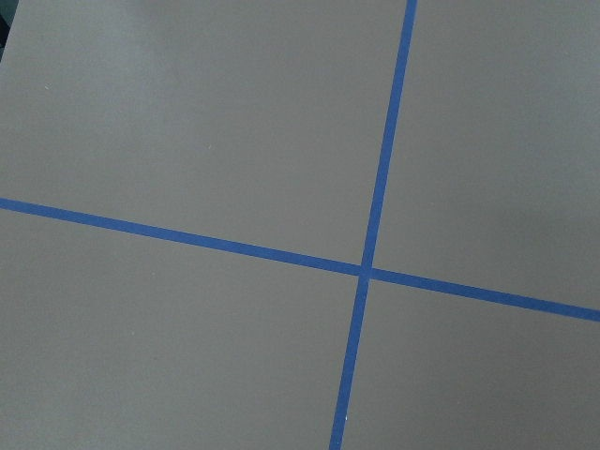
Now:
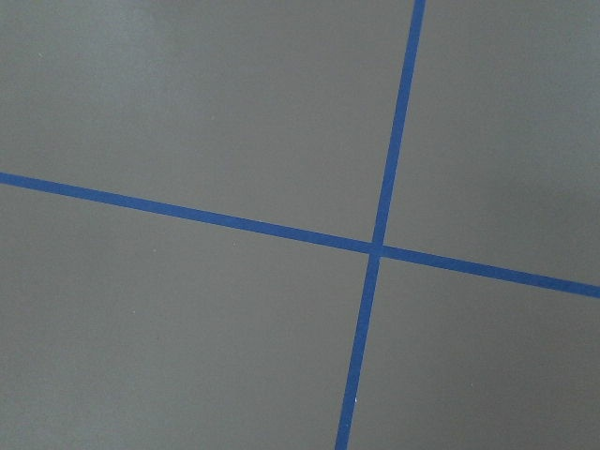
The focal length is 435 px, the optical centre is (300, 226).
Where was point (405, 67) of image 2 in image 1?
[391, 99]
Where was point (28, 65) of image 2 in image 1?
[35, 97]
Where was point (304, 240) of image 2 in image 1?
[296, 263]
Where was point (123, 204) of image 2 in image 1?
[123, 229]
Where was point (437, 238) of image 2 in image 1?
[423, 261]
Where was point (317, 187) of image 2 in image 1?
[308, 213]
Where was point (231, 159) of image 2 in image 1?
[226, 186]
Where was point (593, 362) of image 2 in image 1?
[574, 380]
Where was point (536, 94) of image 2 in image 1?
[515, 124]
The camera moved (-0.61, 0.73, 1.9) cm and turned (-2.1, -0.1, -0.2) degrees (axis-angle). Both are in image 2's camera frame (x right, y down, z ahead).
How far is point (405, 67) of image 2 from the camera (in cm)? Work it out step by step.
In image 1: (391, 99)
Lens distortion: small
Without the rotation = (391, 99) rotated by (2.1, 0.1, 0.2) degrees = (393, 82)
Disparity in y = 82 − 67 = 15 px
Pixels from centre = 82 − 226 = -144 px
Depth = (focal length × move down − pixels from centre × move ahead) ÷ disparity = (435 × 0.73 − (-144) × 1.9) ÷ 15 = (317.55 − (-273.6)) ÷ 15 = 591.15 ÷ 15 = 39.4 cm
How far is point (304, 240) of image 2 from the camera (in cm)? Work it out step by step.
In image 1: (296, 263)
Lens distortion: small
Without the rotation = (296, 263) rotated by (2.1, 0.1, 0.2) degrees = (297, 247)
Disparity in x = 297 − 304 = -7 px, too small to triangulate
Depth ≈ 38.3 cm
